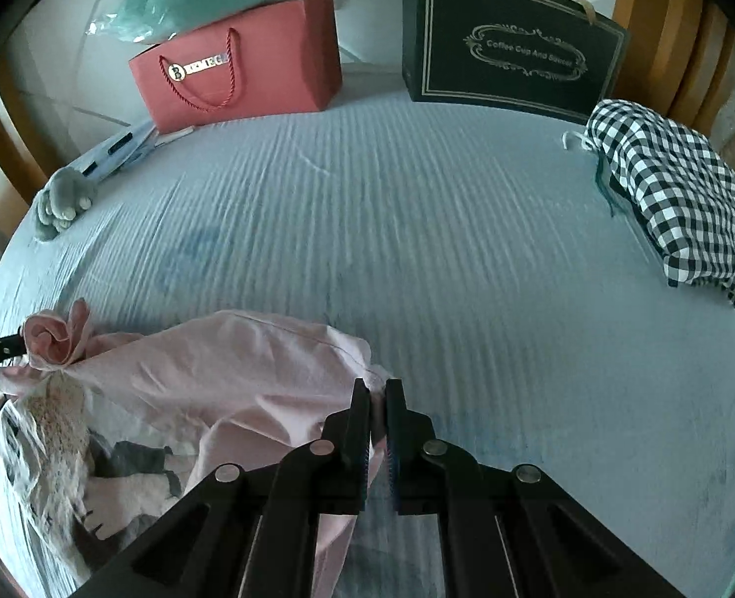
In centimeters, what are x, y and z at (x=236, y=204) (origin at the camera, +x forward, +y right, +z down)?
(23.6, -11.3, -8.2)

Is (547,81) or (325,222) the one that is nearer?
(325,222)

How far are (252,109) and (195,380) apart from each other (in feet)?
1.06

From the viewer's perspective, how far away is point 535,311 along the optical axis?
0.570ft

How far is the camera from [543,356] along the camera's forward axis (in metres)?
0.16

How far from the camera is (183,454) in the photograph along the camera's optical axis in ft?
0.41

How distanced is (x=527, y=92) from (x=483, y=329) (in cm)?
32.3

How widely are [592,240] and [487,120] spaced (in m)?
0.19

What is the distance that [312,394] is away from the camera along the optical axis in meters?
0.14

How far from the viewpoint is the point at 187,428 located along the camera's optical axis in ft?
0.43

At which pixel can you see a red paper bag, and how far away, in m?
(243, 77), 0.258 m

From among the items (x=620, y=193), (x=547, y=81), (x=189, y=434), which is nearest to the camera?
(x=189, y=434)

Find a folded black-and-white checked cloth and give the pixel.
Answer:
(675, 196)

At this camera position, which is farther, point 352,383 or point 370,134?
point 370,134

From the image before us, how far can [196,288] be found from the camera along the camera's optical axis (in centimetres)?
19.8

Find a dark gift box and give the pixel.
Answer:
(512, 56)

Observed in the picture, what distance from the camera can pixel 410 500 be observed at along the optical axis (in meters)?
0.06

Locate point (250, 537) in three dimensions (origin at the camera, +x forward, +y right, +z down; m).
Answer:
(0.052, -0.029, 0.057)

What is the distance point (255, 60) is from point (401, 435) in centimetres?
36.3

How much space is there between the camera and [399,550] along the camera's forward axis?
0.377 feet
